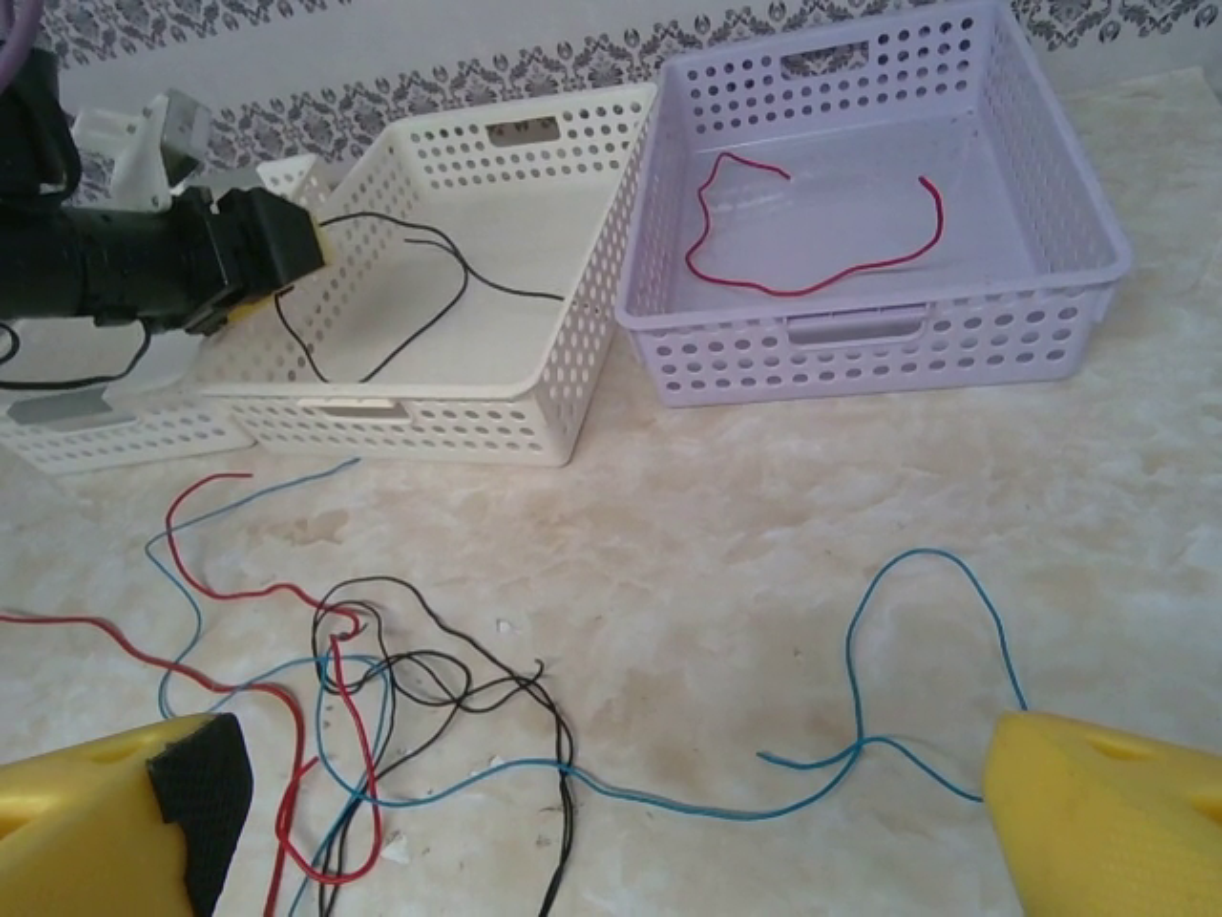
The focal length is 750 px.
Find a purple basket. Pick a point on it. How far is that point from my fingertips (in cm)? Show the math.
Where the fingertips would meet: pixel (616, 750), depth ≈ 9.3 cm
Purple basket: pixel (860, 344), depth ≈ 40.3 cm
Ahead = object depth - fingertip depth = 40.3 - 9.3 = 31.0 cm
Right of the fingertips ≈ 13.3 cm
Down from the fingertips ≈ -10.1 cm
Straight-line distance = sqrt(ahead^2 + right^2 + down^2) = sqrt(31.0^2 + 13.3^2 + (-10.1)^2) = 35.2 cm
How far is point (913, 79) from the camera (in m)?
0.588
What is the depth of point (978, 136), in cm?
57.4
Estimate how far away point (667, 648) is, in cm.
37.0
